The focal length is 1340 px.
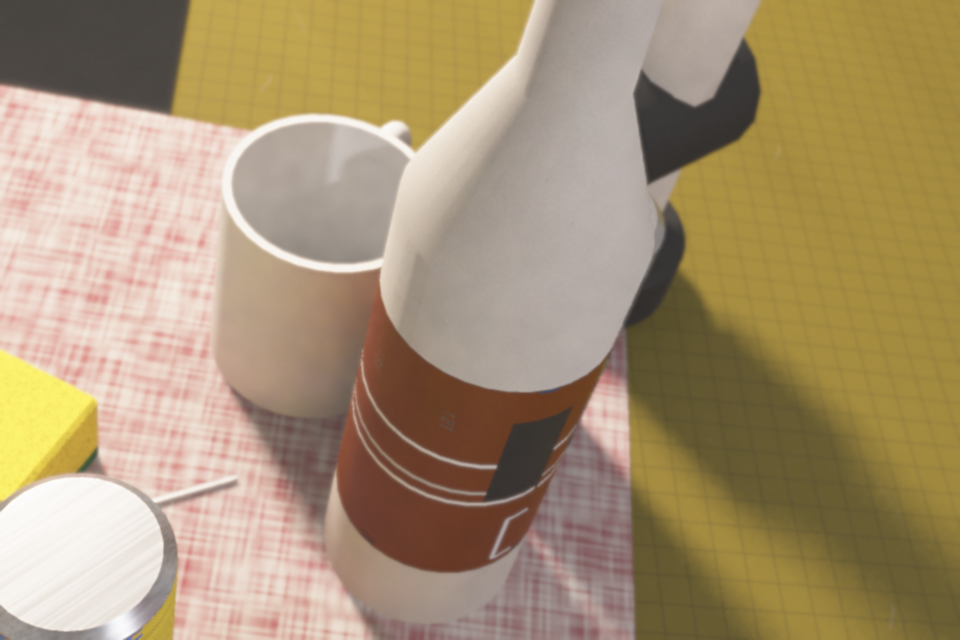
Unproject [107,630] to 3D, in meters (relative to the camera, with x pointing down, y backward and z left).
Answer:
(0.079, -0.338, 0.094)

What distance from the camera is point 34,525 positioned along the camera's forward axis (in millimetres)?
351

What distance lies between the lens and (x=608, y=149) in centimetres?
34.6

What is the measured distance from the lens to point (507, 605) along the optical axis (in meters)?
0.52

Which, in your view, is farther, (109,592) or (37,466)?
(37,466)

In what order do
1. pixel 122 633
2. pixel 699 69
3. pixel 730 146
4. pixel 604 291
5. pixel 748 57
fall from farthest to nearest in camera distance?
pixel 730 146
pixel 748 57
pixel 699 69
pixel 604 291
pixel 122 633

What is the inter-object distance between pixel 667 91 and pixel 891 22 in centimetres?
36.7

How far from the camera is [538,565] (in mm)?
530

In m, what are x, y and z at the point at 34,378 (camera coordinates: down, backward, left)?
(0.022, -0.493, 0.164)

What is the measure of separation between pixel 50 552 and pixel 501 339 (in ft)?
0.43

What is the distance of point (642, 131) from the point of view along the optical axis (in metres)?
0.52

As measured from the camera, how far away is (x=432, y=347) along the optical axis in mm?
386

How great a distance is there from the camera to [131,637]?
34.3cm

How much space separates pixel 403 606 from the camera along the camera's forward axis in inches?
19.46

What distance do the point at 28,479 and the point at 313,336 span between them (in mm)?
115

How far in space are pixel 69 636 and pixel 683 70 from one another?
308mm

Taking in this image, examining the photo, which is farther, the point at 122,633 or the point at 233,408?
the point at 233,408
